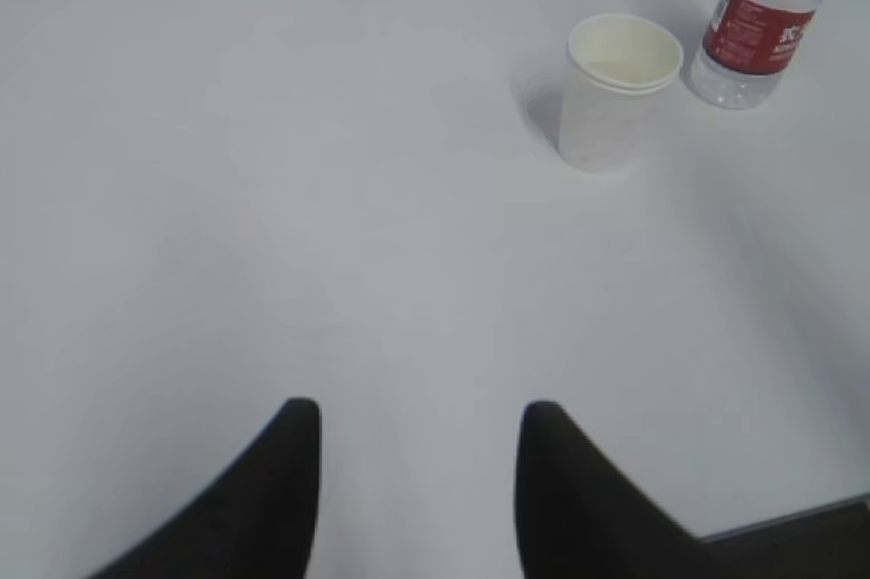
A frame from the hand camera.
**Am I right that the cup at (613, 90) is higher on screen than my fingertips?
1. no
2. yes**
2

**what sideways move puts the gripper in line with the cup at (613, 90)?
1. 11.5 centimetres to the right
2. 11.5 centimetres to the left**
1

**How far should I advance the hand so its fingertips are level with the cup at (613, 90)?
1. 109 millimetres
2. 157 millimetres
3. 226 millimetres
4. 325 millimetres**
4

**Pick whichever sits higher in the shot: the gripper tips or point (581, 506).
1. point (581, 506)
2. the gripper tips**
2

